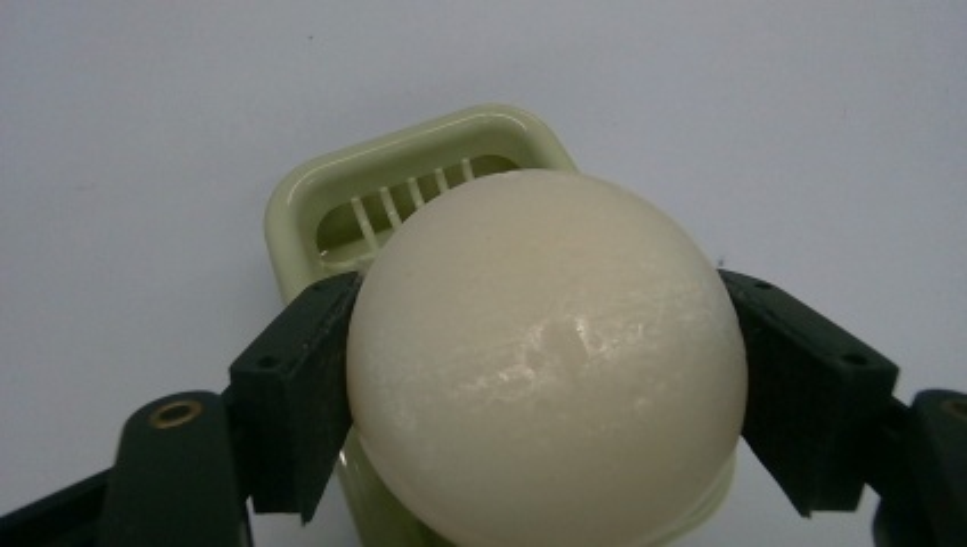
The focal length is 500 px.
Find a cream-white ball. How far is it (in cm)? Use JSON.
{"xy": [548, 354], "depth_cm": 6.8}
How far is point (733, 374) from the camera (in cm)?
7.5
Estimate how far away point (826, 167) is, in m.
0.180
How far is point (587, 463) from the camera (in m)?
0.066
